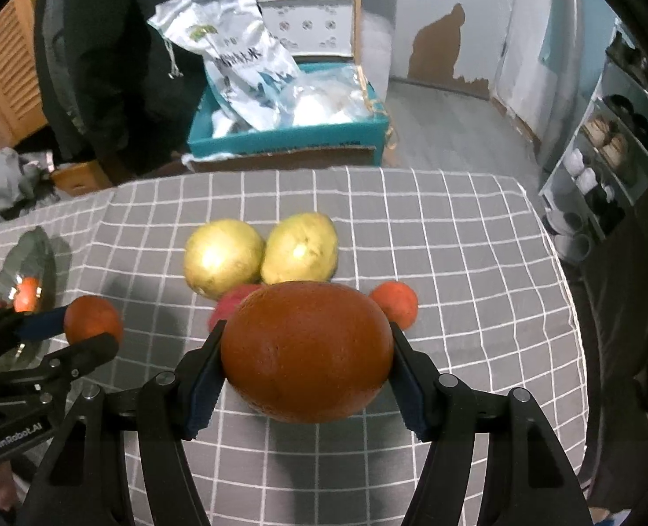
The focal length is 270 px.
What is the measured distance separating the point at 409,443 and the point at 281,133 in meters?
0.440

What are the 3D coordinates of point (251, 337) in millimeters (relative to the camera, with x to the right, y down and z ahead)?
(-22, 23, 81)

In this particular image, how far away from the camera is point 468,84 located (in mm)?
1218

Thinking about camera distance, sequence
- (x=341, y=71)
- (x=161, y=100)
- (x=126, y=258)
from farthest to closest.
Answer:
(x=161, y=100)
(x=341, y=71)
(x=126, y=258)

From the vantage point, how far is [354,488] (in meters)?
0.158

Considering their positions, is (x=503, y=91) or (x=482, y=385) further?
(x=503, y=91)

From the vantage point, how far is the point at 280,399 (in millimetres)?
76

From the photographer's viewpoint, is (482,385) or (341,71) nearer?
(482,385)

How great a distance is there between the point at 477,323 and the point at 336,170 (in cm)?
22.3

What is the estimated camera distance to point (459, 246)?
27.5cm

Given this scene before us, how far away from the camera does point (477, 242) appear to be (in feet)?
0.899

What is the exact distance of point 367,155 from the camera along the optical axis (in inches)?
18.20

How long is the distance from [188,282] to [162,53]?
0.517 metres

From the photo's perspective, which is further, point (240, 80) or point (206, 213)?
point (240, 80)

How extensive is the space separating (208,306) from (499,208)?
351 mm

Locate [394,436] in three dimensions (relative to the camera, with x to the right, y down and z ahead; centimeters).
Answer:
(6.1, 14.4, 18.7)

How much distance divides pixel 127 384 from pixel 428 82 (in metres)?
1.780

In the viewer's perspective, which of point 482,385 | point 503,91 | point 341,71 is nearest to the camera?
point 482,385

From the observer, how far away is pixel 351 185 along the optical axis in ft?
0.969

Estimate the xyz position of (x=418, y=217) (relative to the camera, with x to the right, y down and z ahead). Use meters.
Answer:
(0.106, -0.050, 0.289)

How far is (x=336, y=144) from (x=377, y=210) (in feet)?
0.672

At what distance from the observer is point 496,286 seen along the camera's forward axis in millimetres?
245

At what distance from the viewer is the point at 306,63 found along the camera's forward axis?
54.1 centimetres
